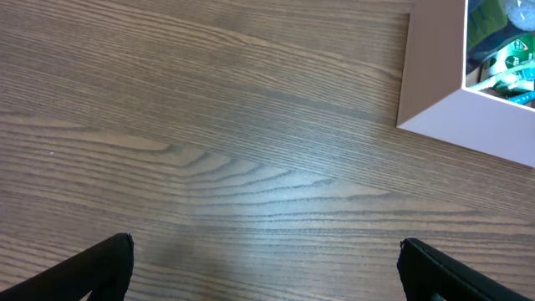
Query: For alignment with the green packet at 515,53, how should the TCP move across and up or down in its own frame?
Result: Right 32 cm, up 3 cm.
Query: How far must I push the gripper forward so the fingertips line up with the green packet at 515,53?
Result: Approx. 30 cm.
